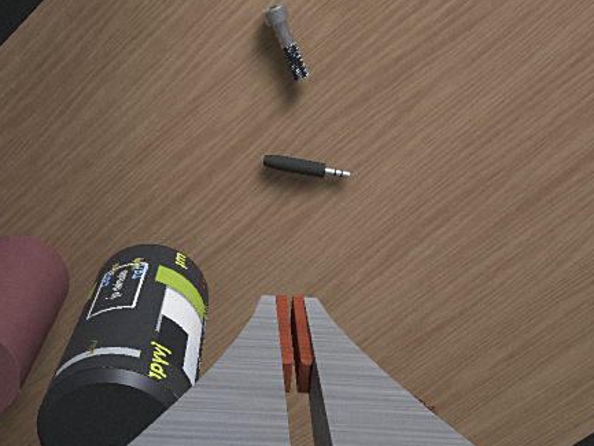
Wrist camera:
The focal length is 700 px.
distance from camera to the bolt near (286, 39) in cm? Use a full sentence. The bolt near (286, 39) lies at roughly 34.1 cm from the camera.
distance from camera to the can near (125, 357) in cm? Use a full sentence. The can near (125, 357) lies at roughly 29.2 cm from the camera.
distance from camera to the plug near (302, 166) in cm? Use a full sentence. The plug near (302, 166) lies at roughly 36.8 cm from the camera.
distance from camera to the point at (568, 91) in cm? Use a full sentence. The point at (568, 91) lies at roughly 35.9 cm from the camera.
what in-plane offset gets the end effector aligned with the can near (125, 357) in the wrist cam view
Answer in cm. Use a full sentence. Before approaching the can near (125, 357), the arm must first move 5.8 cm left and 10.4 cm down.
